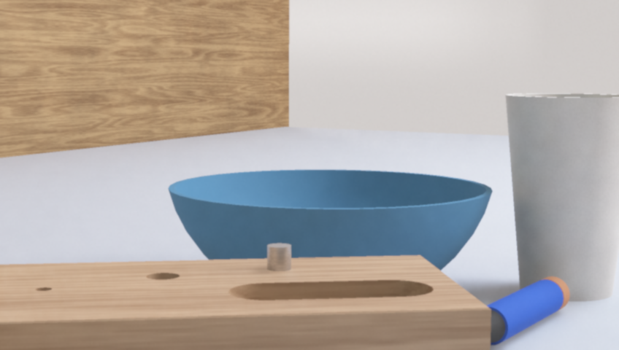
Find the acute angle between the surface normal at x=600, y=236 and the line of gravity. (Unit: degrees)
84°
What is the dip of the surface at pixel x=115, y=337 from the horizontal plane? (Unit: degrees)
90°
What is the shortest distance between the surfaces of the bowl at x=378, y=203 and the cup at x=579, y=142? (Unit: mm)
12 mm
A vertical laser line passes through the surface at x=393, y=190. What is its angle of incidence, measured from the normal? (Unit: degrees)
70°
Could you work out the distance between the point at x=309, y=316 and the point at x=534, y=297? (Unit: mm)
174 mm
